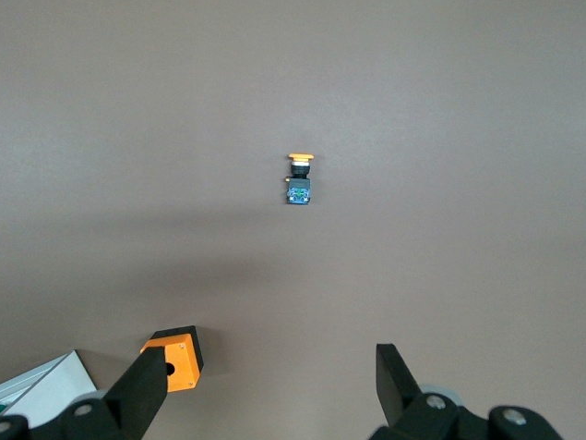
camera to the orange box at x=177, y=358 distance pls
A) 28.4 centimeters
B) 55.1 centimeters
B
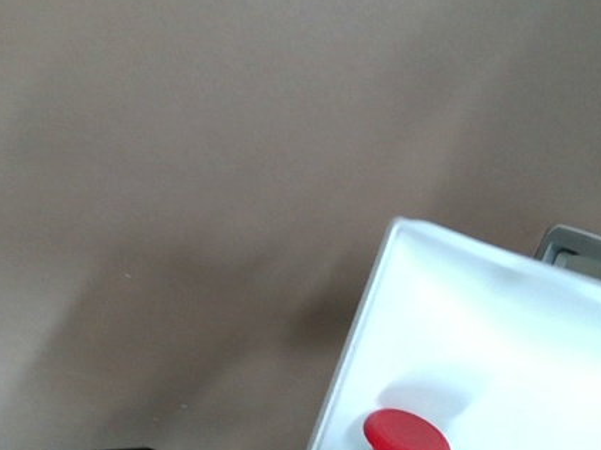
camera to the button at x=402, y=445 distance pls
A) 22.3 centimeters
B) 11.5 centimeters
A
